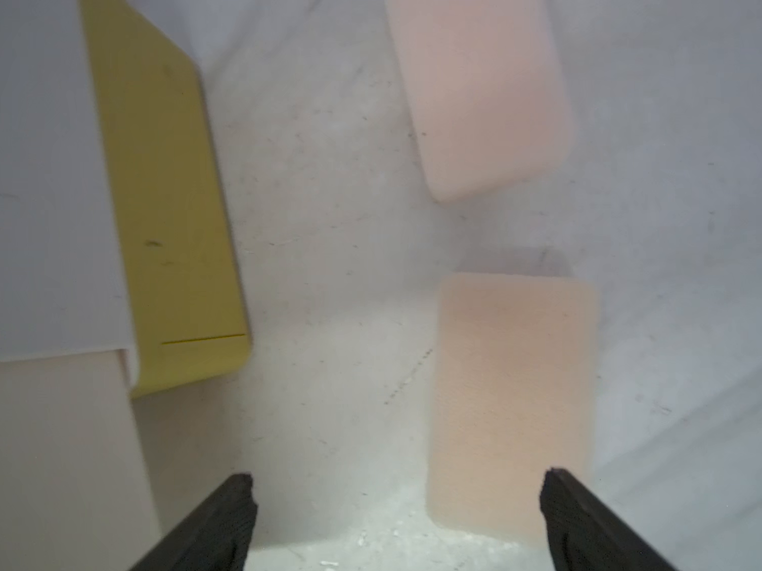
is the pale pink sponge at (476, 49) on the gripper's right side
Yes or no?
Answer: yes
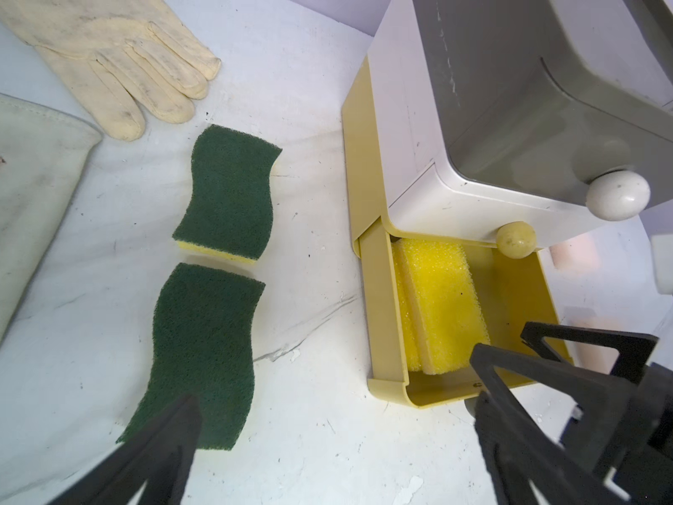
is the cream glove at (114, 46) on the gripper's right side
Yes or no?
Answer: no
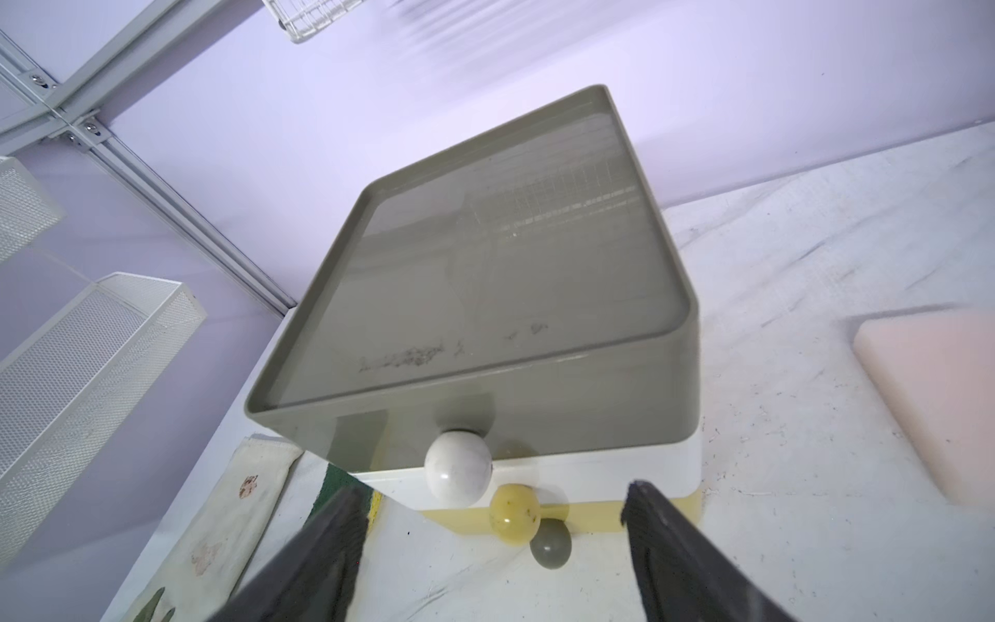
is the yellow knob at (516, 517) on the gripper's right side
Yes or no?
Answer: yes
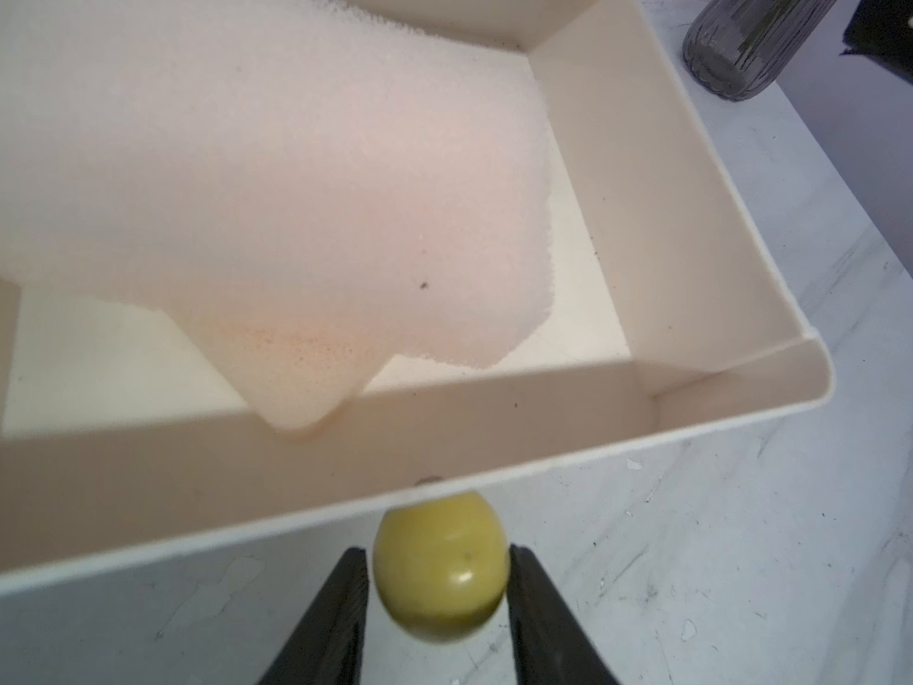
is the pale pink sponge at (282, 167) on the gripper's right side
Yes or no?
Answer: no
